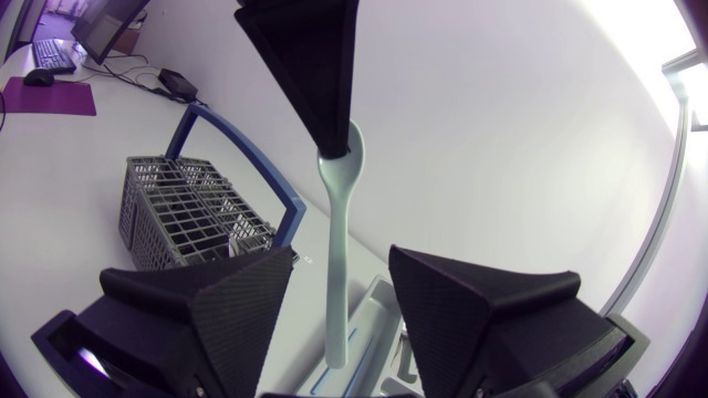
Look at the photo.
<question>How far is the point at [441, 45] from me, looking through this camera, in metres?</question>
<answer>Looks like 0.647 metres.</answer>
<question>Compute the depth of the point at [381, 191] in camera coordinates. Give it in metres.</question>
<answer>That's 0.742 metres.</answer>
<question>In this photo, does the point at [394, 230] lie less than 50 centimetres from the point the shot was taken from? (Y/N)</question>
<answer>N</answer>
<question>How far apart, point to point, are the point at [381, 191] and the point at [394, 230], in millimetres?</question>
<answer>roughly 123 millimetres</answer>
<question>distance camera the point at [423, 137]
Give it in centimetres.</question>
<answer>About 69.2 centimetres from the camera.</answer>
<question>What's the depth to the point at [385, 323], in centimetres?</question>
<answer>Depth: 45.7 centimetres.</answer>
